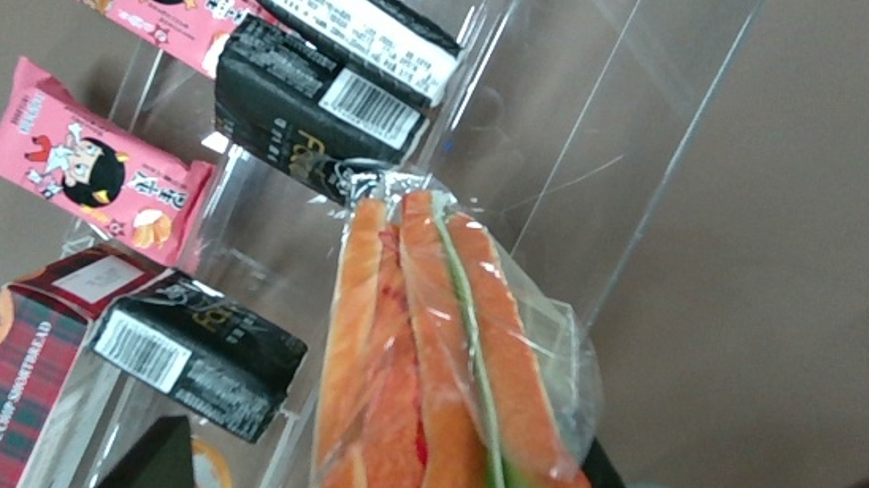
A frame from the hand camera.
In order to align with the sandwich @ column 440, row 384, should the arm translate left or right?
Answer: right
